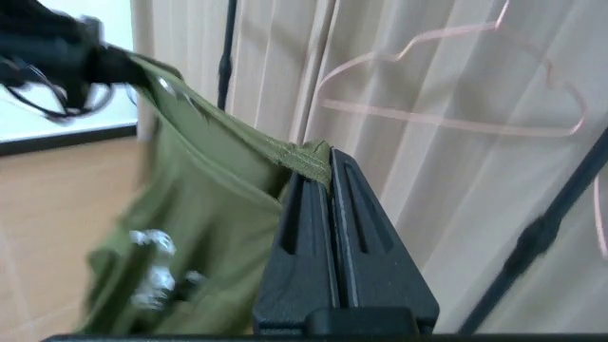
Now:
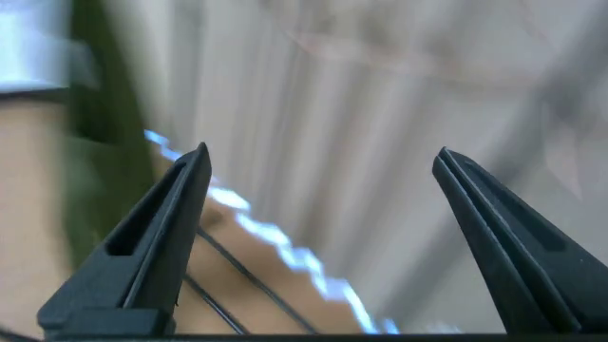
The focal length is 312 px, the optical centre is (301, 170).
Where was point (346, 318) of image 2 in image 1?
out of view
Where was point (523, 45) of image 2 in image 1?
[552, 97]
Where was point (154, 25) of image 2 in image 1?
[192, 79]
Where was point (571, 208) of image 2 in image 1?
out of view
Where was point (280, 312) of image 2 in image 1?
out of view
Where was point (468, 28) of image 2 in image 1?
[493, 82]
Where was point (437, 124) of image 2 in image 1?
[466, 174]
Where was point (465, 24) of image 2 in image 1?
[489, 78]
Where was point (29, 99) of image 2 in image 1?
[79, 143]
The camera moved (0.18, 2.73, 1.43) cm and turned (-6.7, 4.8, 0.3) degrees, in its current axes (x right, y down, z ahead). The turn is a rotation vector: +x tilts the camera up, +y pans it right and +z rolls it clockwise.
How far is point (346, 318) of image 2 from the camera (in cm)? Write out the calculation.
Match in image 1: out of view, so can't triangulate
Depth ≈ 98.6 cm
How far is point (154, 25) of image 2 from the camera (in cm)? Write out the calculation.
Match in image 1: (192, 79)
Lens distortion: small
Without the rotation = (192, 79) rotated by (6.7, -4.8, -0.3) degrees = (156, 34)
Shift in y = 34 - 25 = 9 px, too small to triangulate
Depth ≈ 102.5 cm
